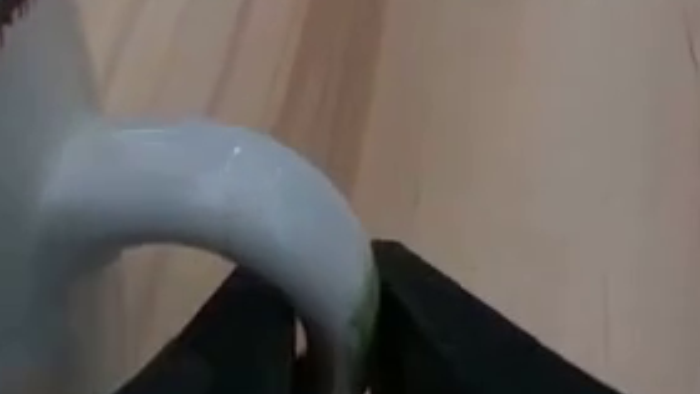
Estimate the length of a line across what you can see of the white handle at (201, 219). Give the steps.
Actual size ≈ 3.7 cm
Opposite edges: (88, 129), (366, 352)
Size in the image = √((366 - 88)² + (352 - 129)²) = 356 px
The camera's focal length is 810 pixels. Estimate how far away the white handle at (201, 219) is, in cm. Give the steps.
Distance = focal length · actual size / size in the image = 810 · 3.7 / 356 = 8.4 cm
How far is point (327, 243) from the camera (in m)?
0.08
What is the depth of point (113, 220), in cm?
7.8
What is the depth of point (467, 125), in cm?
24.5
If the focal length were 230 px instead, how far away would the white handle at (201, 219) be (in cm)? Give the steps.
Distance = focal length · actual size / size in the image = 230 · 3.7 / 356 = 2.4 cm
